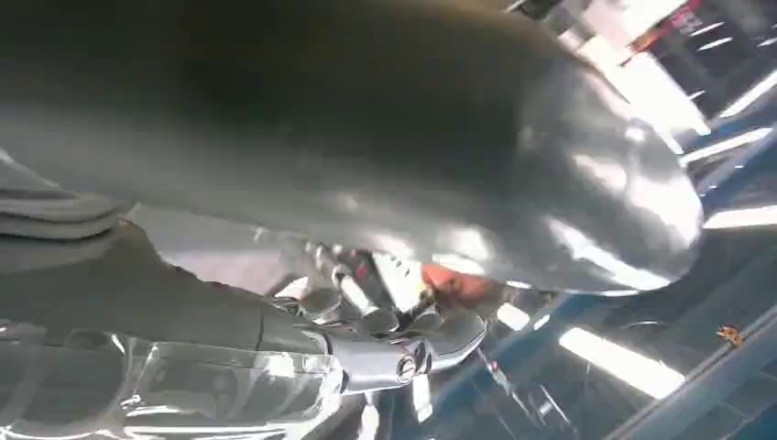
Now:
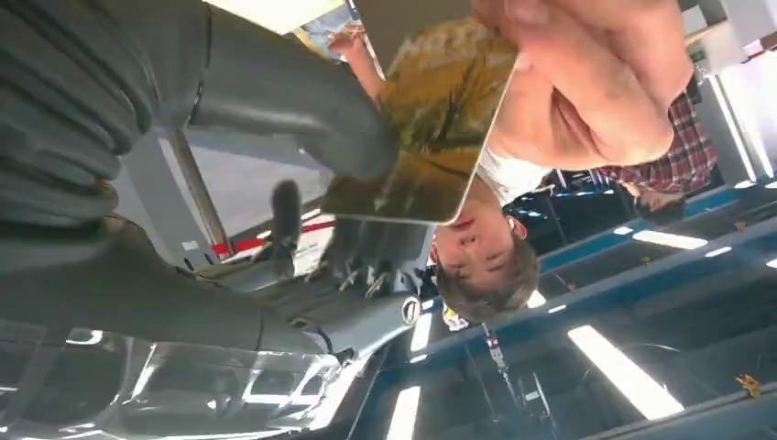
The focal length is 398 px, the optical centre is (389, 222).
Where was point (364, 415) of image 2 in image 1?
out of view
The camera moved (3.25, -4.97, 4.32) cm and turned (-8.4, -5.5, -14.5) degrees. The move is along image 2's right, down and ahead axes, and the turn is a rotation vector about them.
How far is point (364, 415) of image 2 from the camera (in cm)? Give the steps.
Same point in image 1: out of view, so can't triangulate
Depth by eye ≈ 361.4 cm
